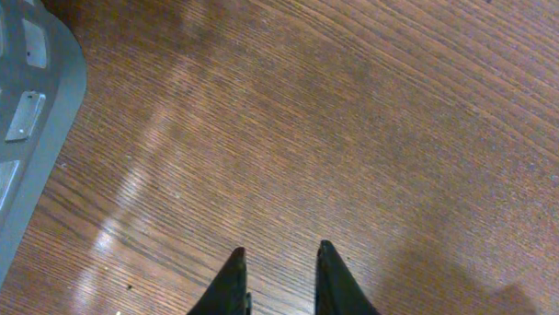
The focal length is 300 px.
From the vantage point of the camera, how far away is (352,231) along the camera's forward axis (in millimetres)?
181

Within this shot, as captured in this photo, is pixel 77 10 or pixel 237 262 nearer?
pixel 237 262

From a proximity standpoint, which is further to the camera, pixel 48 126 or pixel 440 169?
pixel 440 169

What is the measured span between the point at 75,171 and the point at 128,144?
0.036 meters

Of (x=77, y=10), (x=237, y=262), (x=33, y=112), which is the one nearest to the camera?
(x=237, y=262)

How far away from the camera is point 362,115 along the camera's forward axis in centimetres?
17.5

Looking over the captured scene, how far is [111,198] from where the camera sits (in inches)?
6.99

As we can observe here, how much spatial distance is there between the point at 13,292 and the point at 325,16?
252mm

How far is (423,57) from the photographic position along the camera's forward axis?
0.567 feet

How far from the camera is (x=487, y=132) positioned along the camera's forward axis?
0.177 meters

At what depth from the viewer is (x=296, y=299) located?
0.185 m

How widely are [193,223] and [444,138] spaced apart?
158 mm

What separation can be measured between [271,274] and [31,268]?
14.8cm

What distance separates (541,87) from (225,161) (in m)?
0.191

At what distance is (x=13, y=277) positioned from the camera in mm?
181

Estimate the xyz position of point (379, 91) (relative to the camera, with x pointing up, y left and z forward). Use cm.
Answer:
(3.8, -5.8, 17.4)

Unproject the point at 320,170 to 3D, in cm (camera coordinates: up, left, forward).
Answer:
(-0.8, -2.4, 17.8)

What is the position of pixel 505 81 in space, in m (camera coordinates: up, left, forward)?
(0.044, -0.132, 0.175)

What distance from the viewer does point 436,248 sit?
0.183 metres

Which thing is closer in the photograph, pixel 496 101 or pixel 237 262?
pixel 237 262

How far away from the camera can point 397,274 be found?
0.604 ft

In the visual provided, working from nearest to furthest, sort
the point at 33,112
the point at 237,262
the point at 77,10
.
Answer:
the point at 237,262
the point at 33,112
the point at 77,10

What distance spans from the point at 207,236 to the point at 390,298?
0.393 feet
